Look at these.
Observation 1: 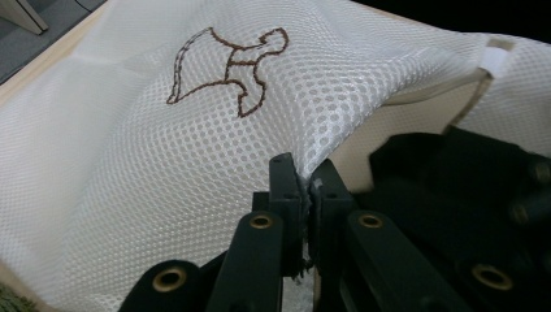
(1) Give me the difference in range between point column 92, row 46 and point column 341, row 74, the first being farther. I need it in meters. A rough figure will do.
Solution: by 0.21 m
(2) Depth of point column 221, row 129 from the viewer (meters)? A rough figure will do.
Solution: Point column 221, row 129 sits about 0.16 m away.
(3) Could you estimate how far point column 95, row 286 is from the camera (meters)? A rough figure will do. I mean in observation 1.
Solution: Somewhere near 0.18 m.
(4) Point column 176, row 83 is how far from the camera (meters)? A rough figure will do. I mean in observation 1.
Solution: It's about 0.19 m away.
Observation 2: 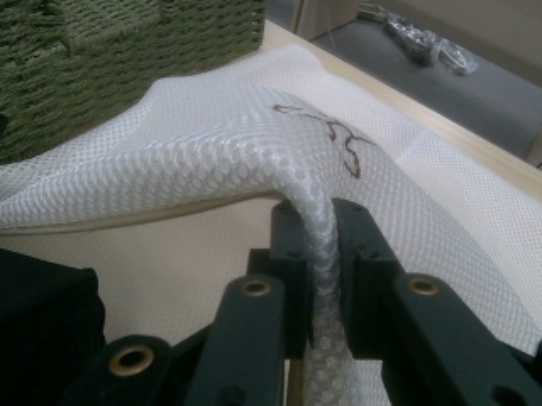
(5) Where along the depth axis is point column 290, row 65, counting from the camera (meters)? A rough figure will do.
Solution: I'd estimate 0.41 m.
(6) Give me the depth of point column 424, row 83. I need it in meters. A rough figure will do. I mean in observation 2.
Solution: 1.78 m, roughly.
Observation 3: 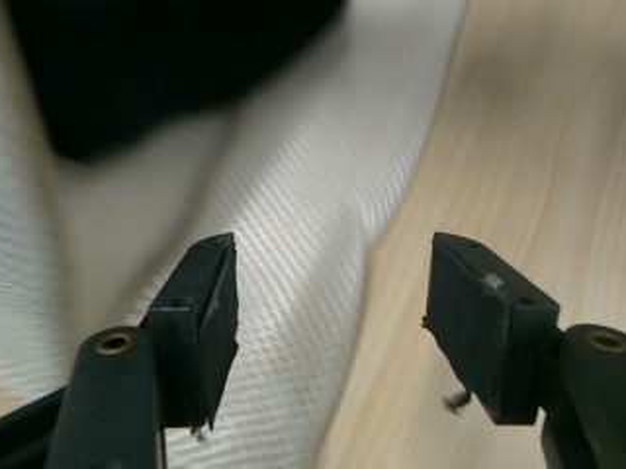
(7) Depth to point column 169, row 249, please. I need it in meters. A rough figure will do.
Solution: Around 0.17 m.
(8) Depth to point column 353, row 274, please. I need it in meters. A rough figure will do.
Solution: That's 0.16 m.
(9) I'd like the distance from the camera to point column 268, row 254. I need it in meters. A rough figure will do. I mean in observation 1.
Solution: I'd estimate 0.06 m.
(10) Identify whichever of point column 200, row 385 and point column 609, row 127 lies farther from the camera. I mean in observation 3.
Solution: Point column 609, row 127 is further away.
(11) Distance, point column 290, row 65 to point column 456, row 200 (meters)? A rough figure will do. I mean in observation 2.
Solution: My estimate is 0.22 m.
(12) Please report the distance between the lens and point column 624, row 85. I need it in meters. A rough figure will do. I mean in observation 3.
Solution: It's 0.19 m away.
